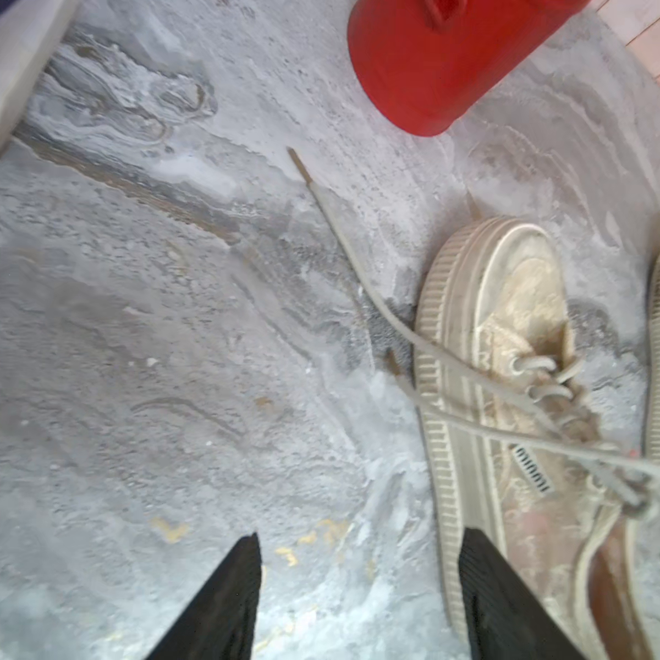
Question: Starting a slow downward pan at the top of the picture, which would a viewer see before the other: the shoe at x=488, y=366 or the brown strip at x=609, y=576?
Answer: The shoe.

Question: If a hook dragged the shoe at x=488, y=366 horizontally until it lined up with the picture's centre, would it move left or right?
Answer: Left.

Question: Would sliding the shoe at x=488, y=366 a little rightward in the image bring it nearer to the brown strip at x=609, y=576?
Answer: Yes.

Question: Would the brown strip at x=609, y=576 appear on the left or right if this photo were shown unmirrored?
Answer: Right.

